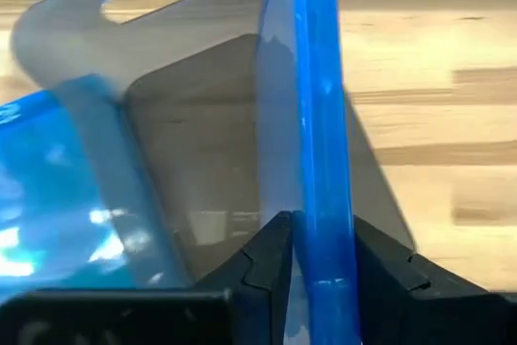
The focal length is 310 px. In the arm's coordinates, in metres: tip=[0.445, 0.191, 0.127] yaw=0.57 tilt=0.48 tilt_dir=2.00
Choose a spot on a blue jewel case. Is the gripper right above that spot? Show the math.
Blue jewel case: at (317, 133)
Spot straight below the gripper: (321, 228)
Gap right in the picture ≈ -0.005 m
Gap up in the picture ≈ 0.027 m
Picture right, in the arm's axes = (cos(yaw), sin(yaw)) = (cos(0.57), sin(0.57)) = (0.842, 0.540)
Picture up, in the arm's axes = (-sin(yaw), cos(yaw)) = (-0.540, 0.842)
Move = gap right · picture right + gap up · picture up = -0.005 · (0.842, 0.540) + 0.027 · (-0.540, 0.842) = (-0.019, 0.020) m
Target = tip + move = (0.445, 0.191) + (-0.019, 0.020) = (0.426, 0.211) m
Length of the move = √((-0.019)² + 0.020²) = 0.028 m
Lined up (within 0.02 m)? 0.028 ≥ 0.02, so no
